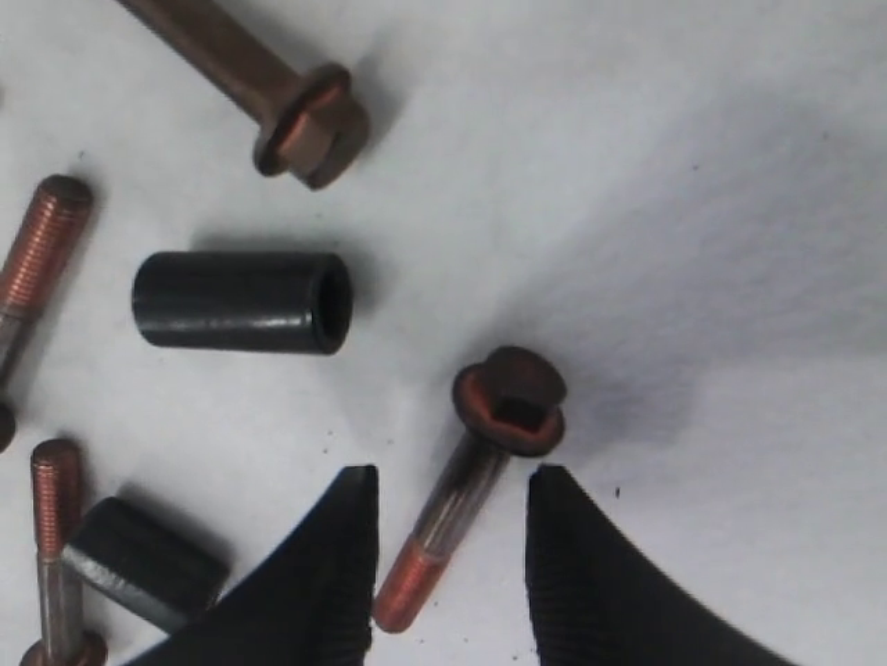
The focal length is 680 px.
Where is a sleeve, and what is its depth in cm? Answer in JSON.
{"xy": [243, 300], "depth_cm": 11.4}
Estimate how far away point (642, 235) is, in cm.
11.0
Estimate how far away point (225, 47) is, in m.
0.104
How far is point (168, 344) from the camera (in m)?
0.120
